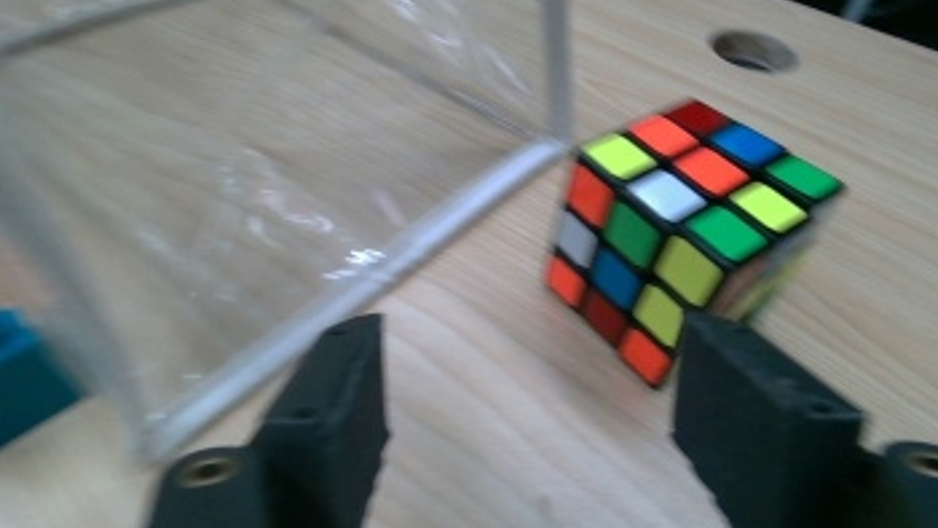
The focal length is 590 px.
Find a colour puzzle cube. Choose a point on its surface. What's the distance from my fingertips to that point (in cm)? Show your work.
Where the fingertips would meet: pixel (528, 347), depth ≈ 11.2 cm
Colour puzzle cube: pixel (698, 205), depth ≈ 15.3 cm
Ahead = object depth - fingertip depth = 15.3 - 11.2 = 4.1 cm
Right of the fingertips ≈ 4.8 cm
Down from the fingertips ≈ -3.5 cm
Total distance = √(ahead² + right² + down²) = √(4.1² + 4.8² + (-3.5)²) = 7.2 cm
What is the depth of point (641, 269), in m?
0.16
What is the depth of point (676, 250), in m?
0.15
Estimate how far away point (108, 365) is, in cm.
17.5
